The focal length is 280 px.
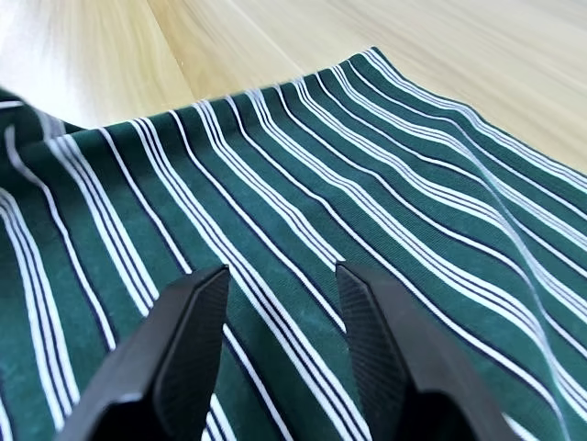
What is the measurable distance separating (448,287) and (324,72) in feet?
0.568

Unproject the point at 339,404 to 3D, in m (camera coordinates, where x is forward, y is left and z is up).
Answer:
(0.099, -0.017, -0.059)

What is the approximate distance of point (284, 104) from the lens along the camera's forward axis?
7.30 inches

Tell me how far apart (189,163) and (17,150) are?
7.6 cm

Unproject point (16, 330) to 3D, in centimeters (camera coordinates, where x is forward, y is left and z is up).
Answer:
(10.7, 10.8, -3.6)

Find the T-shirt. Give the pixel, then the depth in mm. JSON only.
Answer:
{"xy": [303, 211], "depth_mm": 143}

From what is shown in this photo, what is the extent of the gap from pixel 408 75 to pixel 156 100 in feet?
0.599

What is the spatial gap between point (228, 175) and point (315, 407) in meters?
0.118

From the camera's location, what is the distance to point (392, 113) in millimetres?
189

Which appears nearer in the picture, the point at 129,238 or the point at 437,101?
the point at 129,238

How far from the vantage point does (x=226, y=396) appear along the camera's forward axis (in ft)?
0.328

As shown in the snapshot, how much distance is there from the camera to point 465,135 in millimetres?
174

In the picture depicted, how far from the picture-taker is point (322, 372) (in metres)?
0.104

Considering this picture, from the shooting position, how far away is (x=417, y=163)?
0.161 meters

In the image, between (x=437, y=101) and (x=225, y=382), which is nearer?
(x=225, y=382)

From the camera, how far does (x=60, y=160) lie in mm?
133

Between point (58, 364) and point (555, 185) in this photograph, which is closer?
point (58, 364)

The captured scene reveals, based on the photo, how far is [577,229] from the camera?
139 mm
